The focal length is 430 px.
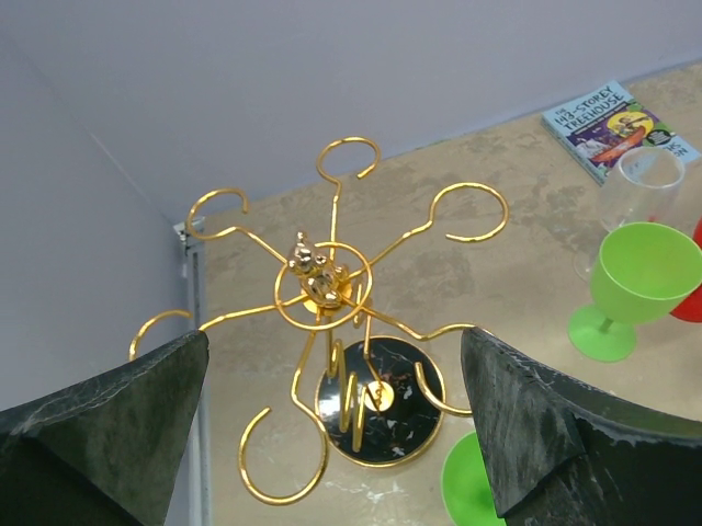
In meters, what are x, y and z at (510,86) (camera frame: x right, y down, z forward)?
(0.259, -0.304, 0.712)

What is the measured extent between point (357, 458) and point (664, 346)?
14.99 inches

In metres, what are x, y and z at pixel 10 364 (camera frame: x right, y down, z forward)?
(-0.294, 0.083, 0.359)

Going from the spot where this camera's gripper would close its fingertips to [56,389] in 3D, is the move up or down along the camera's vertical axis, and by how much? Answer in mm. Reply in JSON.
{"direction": "down", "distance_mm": 91}

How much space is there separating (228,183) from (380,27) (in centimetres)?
34.7

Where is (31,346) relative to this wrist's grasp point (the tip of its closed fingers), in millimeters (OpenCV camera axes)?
(-289, 48, 237)

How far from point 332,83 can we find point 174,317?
43.3cm

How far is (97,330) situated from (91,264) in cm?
8.4

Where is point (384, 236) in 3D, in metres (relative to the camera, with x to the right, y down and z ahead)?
(0.043, -0.047, 0.660)

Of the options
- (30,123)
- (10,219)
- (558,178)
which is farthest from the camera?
(558,178)

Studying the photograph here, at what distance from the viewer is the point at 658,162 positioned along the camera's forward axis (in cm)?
43.2

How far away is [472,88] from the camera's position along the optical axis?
2.291ft

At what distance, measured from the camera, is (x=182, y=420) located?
0.408ft

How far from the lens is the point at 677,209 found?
586 millimetres

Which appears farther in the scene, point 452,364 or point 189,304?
point 189,304

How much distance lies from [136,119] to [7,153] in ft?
0.662

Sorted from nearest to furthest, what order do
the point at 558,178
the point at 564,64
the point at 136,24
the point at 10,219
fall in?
the point at 10,219 → the point at 136,24 → the point at 558,178 → the point at 564,64

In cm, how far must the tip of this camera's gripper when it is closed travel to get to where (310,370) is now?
43.4

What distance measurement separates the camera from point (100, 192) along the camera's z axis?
1.899 feet

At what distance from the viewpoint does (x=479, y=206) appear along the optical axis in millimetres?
655

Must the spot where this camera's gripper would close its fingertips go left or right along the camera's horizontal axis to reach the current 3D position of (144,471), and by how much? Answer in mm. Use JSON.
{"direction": "left", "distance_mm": 43}

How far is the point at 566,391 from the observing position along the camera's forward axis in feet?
0.290

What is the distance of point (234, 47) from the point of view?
563 mm

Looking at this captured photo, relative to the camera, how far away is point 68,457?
7.5 centimetres

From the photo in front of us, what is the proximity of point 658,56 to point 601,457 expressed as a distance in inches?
36.30

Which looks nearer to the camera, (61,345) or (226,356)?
(61,345)

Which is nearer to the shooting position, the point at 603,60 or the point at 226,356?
the point at 226,356
